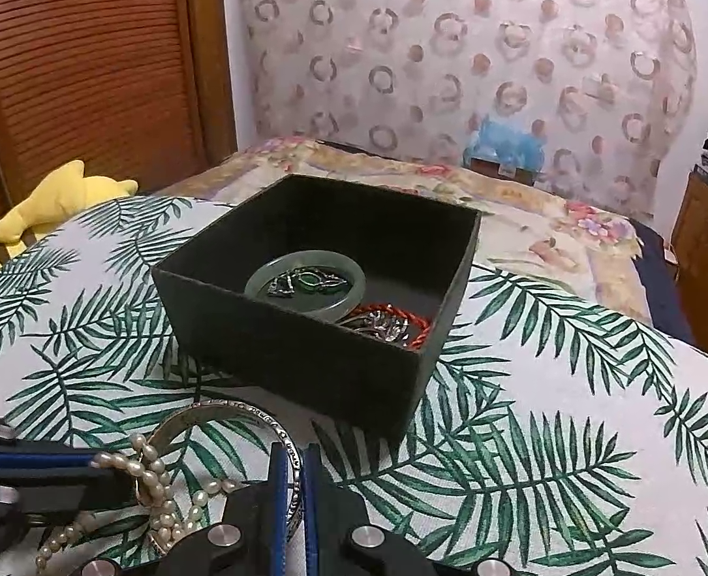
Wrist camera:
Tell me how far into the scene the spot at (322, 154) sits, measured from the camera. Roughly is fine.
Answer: 138cm
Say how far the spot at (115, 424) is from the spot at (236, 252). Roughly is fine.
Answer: 12cm
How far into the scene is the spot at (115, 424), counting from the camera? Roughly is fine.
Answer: 16cm
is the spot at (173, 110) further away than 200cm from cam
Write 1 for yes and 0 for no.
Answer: 0
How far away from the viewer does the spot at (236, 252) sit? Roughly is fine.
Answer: 23cm
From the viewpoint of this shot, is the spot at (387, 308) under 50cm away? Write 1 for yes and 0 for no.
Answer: 1
